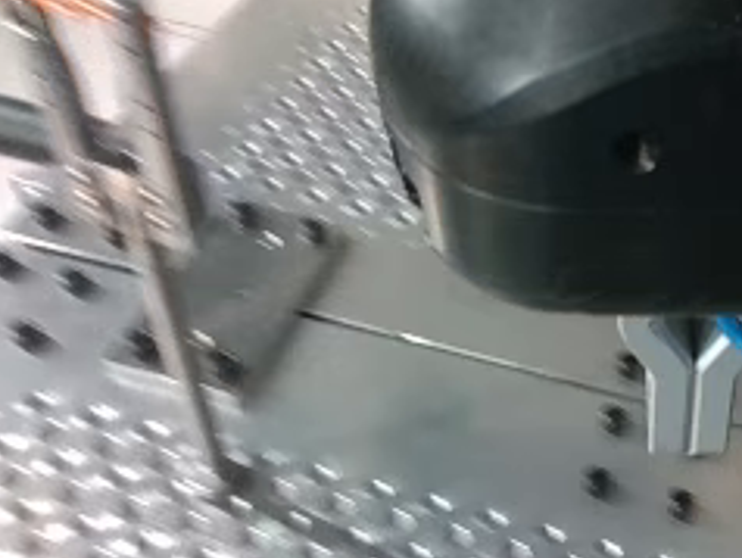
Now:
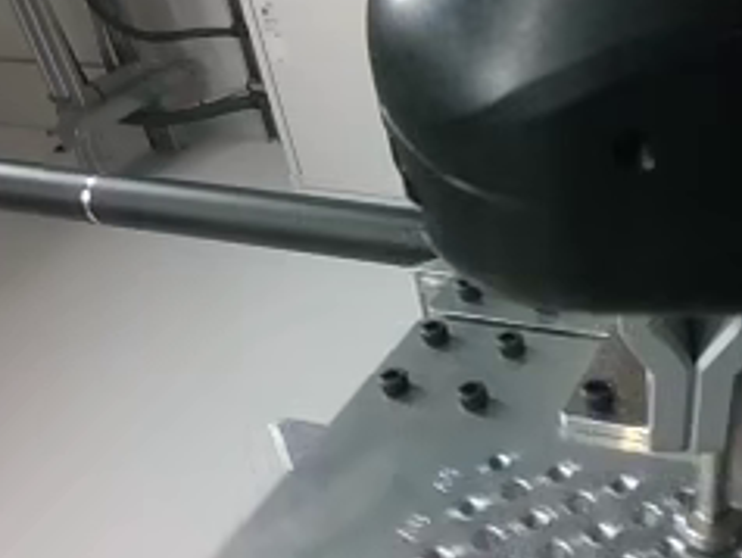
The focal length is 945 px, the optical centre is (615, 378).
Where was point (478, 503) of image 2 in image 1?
[10, 442]
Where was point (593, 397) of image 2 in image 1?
[134, 346]
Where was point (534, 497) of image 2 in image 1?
[64, 438]
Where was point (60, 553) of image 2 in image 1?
out of view
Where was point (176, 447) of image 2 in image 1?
out of view
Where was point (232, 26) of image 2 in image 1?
out of view
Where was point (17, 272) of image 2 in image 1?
out of view
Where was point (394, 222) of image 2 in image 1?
[7, 115]
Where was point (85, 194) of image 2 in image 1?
out of view
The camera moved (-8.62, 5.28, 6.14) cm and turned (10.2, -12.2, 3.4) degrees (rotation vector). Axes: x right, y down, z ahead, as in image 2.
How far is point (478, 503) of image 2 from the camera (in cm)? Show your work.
In image 1: (10, 442)
Lens distortion: small
Corrected for the turn = (10, 442) rotated by (-10.2, 12.2, -3.4) degrees = (259, 628)
Shift in x = 259 - 478 = -219 px
Pixels from centre = 259 - 615 = -356 px
Depth = (focal length * move right - pixels from centre * move ahead) / shift = (945 * (-8.62) - (-356) * 6.14) / (-219) = (-8145.9 - (-2185.84)) / (-219) = -5960.06 / (-219) = 27.2 cm
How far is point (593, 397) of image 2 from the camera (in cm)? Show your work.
In image 1: (134, 346)
Lens distortion: small
Corrected for the turn = (134, 346) rotated by (-10.2, 12.2, -3.4) degrees = (366, 533)
Shift in x = 366 - 593 = -227 px
Pixels from centre = 366 - 615 = -249 px
Depth = (focal length * move right - pixels from centre * move ahead) / shift = (945 * (-8.62) - (-249) * 6.14) / (-227) = (-8145.9 - (-1528.86)) / (-227) = -6617.04 / (-227) = 29.1 cm
